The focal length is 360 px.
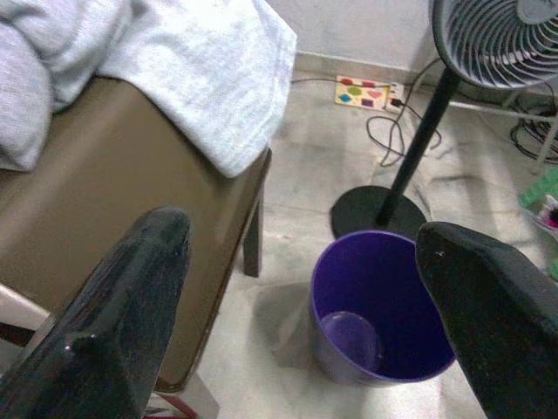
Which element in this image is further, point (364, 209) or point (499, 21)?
point (364, 209)

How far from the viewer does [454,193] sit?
1179 mm

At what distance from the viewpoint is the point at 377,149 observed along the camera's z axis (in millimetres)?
1260

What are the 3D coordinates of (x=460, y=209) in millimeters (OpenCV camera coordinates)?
(569, -6, 1140)

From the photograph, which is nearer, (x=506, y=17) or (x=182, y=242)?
(x=182, y=242)

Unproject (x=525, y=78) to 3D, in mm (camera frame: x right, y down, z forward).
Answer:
(369, -203, 542)

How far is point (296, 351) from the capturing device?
2.747 ft

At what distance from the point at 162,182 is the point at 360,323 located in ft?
2.40

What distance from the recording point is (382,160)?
1.23m

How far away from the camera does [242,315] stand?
872mm

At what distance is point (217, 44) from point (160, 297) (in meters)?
0.24

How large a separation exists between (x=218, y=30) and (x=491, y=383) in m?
0.28

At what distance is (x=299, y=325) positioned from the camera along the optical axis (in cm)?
87.3

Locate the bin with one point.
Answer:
[379,305]

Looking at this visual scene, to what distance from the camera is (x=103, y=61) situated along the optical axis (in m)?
0.21

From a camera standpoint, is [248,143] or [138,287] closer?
[138,287]

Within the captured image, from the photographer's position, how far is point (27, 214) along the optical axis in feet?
0.56

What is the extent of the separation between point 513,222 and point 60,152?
1268mm
